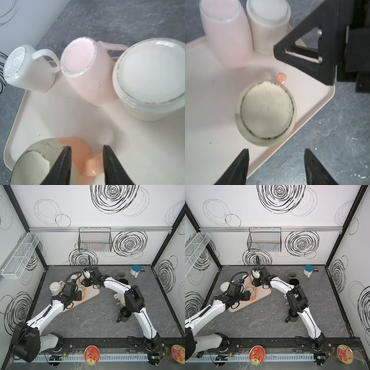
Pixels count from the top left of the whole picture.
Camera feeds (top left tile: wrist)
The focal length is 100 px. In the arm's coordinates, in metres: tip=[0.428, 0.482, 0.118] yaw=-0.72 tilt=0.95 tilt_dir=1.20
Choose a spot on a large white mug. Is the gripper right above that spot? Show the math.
Large white mug: pixel (155, 76)
Going straight down, the gripper lands at: (110, 145)
Offset right in the image ≈ 0.071 m
Offset up in the image ≈ 0.063 m
Image right, in the arm's axes = (cos(yaw), sin(yaw)) = (cos(-0.72), sin(-0.72)) = (0.752, -0.659)
Image up, in the arm's axes = (-sin(yaw), cos(yaw)) = (0.659, 0.752)
Move = offset right * image right + offset up * image up = 0.071 * (0.752, -0.659) + 0.063 * (0.659, 0.752) = (0.095, 0.001) m
Goal = tip + move = (0.428, 0.482) + (0.095, 0.001) = (0.523, 0.483) m
Length of the move = sqrt(0.095^2 + 0.001^2) = 0.095 m
Lined up (within 0.02 m)? 0.095 >= 0.02, so no
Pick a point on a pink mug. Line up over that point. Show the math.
Pink mug: pixel (86, 72)
Going straight down, the gripper lands at: (110, 145)
Offset right in the image ≈ 0.003 m
Offset up in the image ≈ 0.077 m
Image right, in the arm's axes = (cos(yaw), sin(yaw)) = (cos(-0.72), sin(-0.72)) = (0.752, -0.659)
Image up, in the arm's axes = (-sin(yaw), cos(yaw)) = (0.659, 0.752)
Move = offset right * image right + offset up * image up = 0.003 * (0.752, -0.659) + 0.077 * (0.659, 0.752) = (0.053, 0.056) m
Goal = tip + move = (0.428, 0.482) + (0.053, 0.056) = (0.481, 0.538) m
Length of the move = sqrt(0.053^2 + 0.056^2) = 0.077 m
Lined up already (within 0.02 m)? 0.077 >= 0.02, so no
